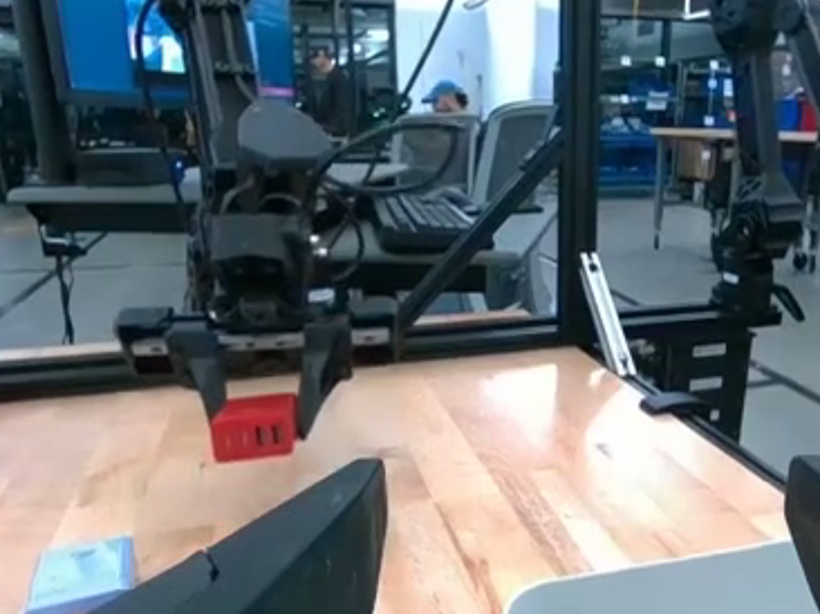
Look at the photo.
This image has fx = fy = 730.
breadth of the red block at (254, 424): 47 mm
the red block at (254, 424) depth (from camera): 429 mm
